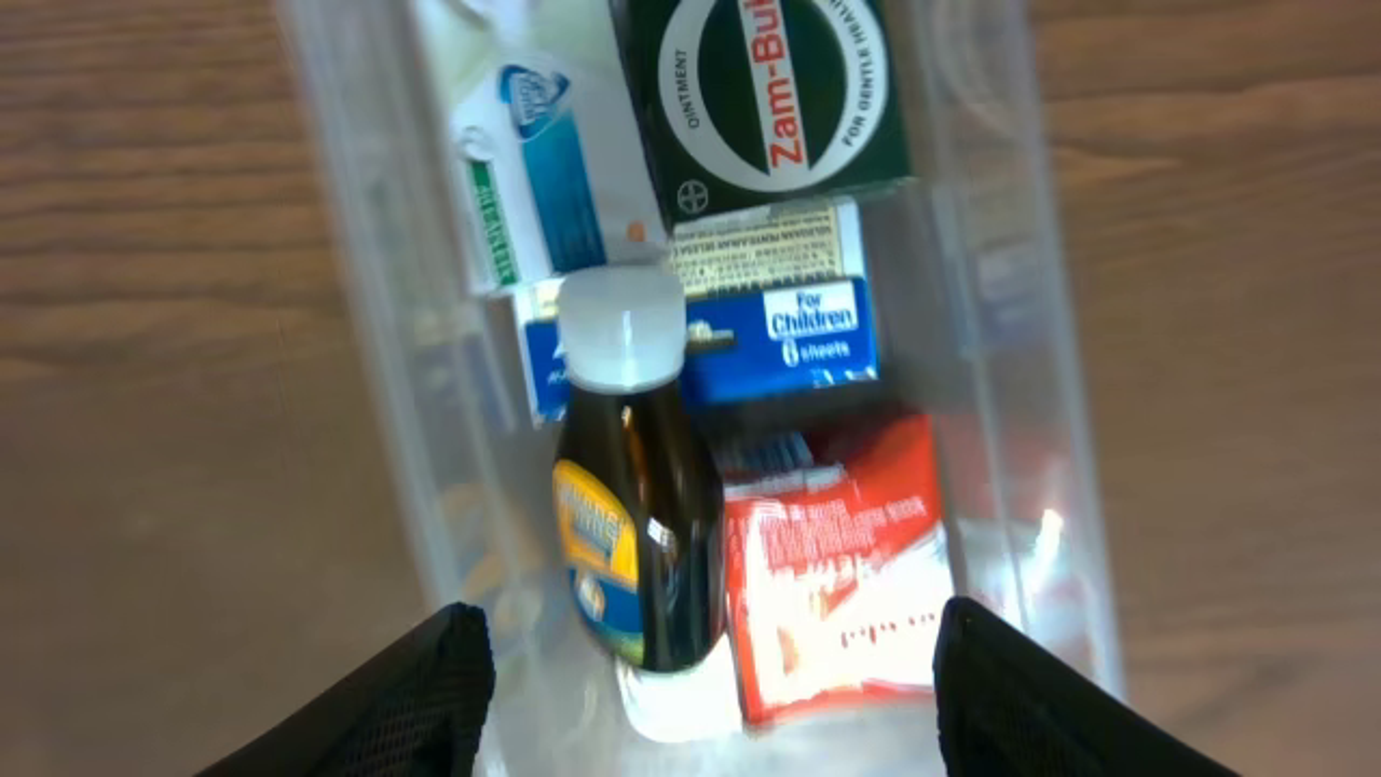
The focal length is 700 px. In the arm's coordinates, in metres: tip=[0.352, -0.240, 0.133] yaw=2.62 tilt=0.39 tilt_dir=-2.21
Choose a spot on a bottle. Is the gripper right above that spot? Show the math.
Bottle: at (635, 478)
Spot straight below the gripper: (677, 505)
Error right in the image ≈ -0.010 m
Error up in the image ≈ 0.007 m
Image right, in the arm's axes = (cos(yaw), sin(yaw)) = (cos(2.62), sin(2.62)) = (-0.867, 0.498)
Image up, in the arm's axes = (-sin(yaw), cos(yaw)) = (-0.498, -0.867)
Move = error right * image right + error up * image up = -0.010 * (-0.867, 0.498) + 0.007 * (-0.498, -0.867) = (0.005, -0.011) m
Goal = tip + move = (0.352, -0.240) + (0.005, -0.011) = (0.357, -0.251) m
Distance to move = sqrt(0.005^2 + (-0.011)^2) = 0.012 m
Lined up (within 0.02 m)? 0.012 < 0.02, so yes
